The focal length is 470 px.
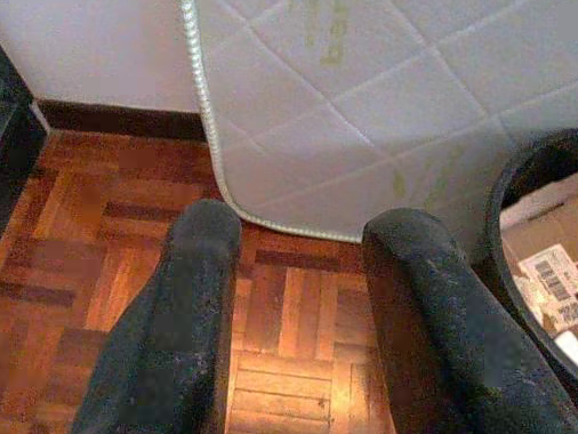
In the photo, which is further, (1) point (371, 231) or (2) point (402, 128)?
(2) point (402, 128)

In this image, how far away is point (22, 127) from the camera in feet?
2.33

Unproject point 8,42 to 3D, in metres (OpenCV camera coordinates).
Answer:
(-0.387, -0.241, 0.620)

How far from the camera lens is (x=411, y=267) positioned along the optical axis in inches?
3.05

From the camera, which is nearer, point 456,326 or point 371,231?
point 456,326

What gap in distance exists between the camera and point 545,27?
0.34m

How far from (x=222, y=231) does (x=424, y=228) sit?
0.04 metres

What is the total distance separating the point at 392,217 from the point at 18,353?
2.211 feet

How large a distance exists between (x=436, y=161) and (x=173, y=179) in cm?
42.6

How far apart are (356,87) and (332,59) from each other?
37 mm

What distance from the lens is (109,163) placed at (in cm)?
75.7

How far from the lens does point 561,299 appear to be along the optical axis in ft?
1.58

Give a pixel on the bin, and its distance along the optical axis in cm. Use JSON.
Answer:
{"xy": [563, 272], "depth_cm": 48.5}

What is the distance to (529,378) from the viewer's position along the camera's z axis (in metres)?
0.06

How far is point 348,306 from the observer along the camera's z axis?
656 mm

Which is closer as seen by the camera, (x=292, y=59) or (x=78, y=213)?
(x=292, y=59)

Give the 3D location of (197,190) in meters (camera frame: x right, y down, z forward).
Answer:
(-0.145, -0.043, 0.736)

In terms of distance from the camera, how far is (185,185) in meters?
0.74
